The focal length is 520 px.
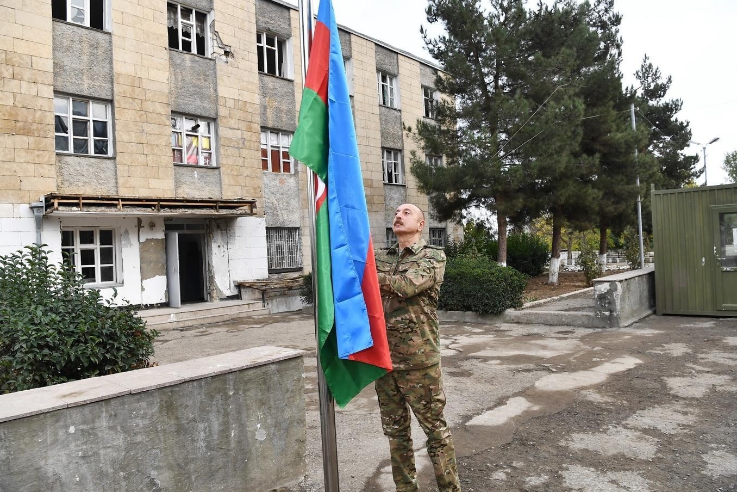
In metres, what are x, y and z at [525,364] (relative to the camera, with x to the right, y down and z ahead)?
(2.18, 1.64, 7.23)

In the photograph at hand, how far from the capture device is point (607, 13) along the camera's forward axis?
21.0 meters

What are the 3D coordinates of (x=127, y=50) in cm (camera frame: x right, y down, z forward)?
(-637, -516, 1378)

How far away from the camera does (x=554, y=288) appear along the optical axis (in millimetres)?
17703

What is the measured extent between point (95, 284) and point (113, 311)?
1037 centimetres

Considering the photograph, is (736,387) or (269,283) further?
(269,283)

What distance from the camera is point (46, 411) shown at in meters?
2.45

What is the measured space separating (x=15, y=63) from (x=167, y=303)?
679 cm

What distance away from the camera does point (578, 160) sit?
55.9 feet

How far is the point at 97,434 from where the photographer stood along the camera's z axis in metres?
2.61

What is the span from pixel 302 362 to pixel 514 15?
15.2m

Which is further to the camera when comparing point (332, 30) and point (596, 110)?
point (596, 110)

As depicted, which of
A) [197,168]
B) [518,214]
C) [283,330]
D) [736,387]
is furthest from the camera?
[518,214]

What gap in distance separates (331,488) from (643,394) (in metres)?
4.36

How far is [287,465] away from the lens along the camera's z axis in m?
3.49

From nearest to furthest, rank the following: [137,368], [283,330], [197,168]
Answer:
[137,368] → [283,330] → [197,168]

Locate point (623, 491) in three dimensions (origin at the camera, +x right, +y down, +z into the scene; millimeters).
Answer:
(1648, 1582, 3357)

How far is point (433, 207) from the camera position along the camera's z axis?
694 inches

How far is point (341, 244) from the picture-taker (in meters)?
2.59

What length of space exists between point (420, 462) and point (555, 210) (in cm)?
1587

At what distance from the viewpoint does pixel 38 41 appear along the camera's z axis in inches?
481

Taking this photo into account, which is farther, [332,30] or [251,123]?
[251,123]

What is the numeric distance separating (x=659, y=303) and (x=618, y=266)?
19.7 m
